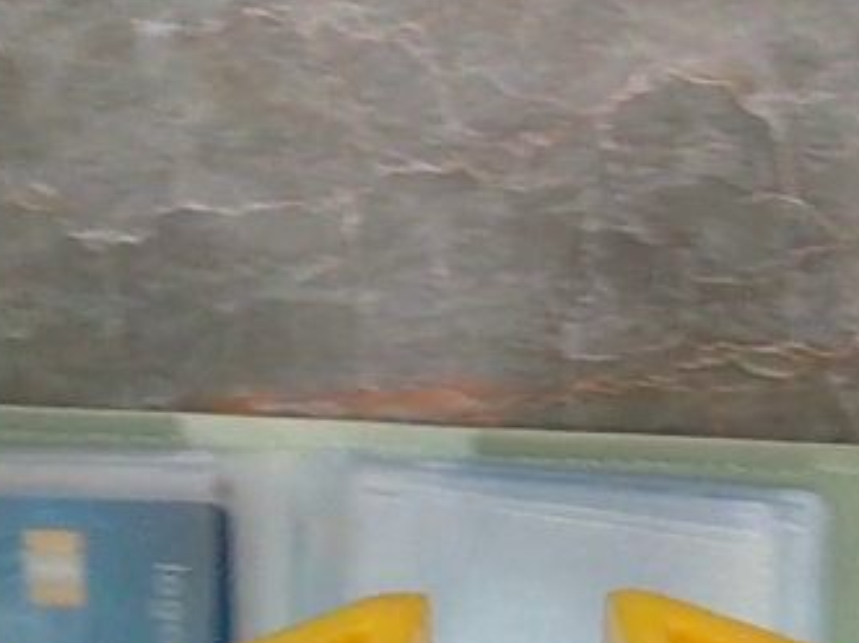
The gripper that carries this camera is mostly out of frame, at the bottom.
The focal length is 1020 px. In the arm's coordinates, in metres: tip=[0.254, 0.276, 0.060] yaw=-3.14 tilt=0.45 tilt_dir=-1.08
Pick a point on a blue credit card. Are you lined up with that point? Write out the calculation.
Blue credit card: at (32, 605)
Spot straight below the gripper: (590, 502)
Offset right in the picture ≈ -0.079 m
Offset up in the picture ≈ -0.017 m
Picture right, in the arm's axes = (cos(yaw), sin(yaw)) = (cos(-3.14), sin(-3.14)) = (-1.000, -0.002)
Picture up, in the arm's axes = (-sin(yaw), cos(yaw)) = (0.002, -1.000)
Move = offset right · picture right + offset up · picture up = -0.079 · (-1.000, -0.002) + (-0.017) · (0.002, -1.000) = (0.079, 0.017) m
Target = tip + move = (0.254, 0.276) + (0.079, 0.017) = (0.333, 0.293) m
Length of the move = √(0.079² + 0.017²) = 0.081 m
Lined up (within 0.02 m)? 0.081 ≥ 0.02, so no
